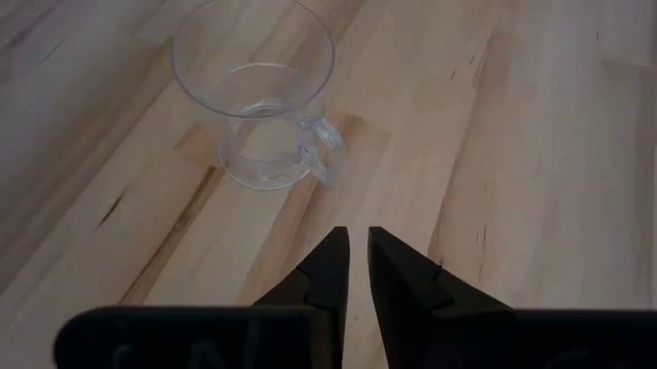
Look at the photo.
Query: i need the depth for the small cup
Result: 23.5 centimeters
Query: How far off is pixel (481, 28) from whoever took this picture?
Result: 28.4 centimeters
